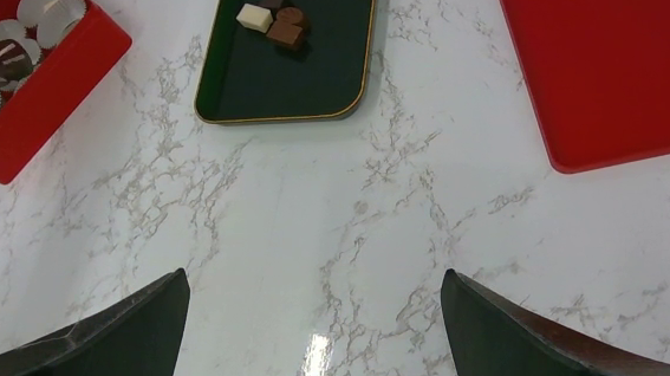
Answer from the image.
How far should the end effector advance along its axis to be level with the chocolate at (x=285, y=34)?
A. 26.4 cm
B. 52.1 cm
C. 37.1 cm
C
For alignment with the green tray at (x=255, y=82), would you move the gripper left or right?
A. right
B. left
B
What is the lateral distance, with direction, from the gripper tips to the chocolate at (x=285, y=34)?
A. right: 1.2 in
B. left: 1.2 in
B
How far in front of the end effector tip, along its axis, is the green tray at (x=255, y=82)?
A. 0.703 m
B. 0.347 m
B
